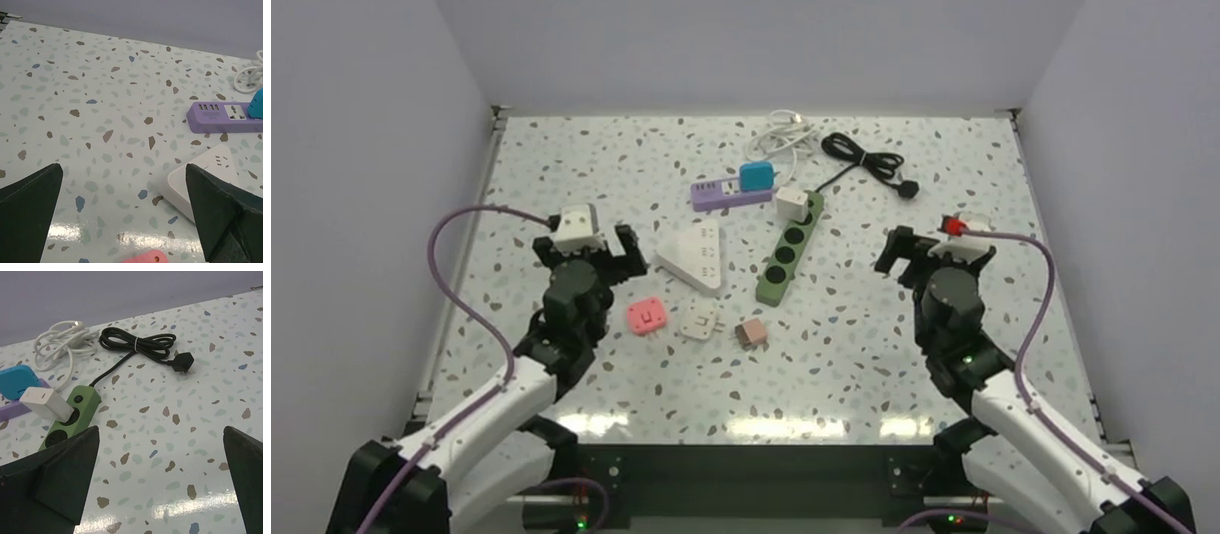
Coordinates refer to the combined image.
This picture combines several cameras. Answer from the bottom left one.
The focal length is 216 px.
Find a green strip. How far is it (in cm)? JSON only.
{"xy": [71, 415], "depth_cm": 36.1}
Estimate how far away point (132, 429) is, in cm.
36.6
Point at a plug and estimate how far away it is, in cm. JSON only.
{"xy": [181, 361], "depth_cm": 38.6}
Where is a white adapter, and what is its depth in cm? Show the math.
Pixel: (45, 403)
Opposite edges: (27, 389), (68, 419)
Size in pixels = √((68 - 27)² + (419 - 389)²) = 51 px
Actual size ≈ 7.7 cm
Depth = focal length · actual size / size in pixels = 216 · 7.7 / 51 = 32.6 cm
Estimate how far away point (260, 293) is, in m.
0.525
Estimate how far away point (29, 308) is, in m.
0.510
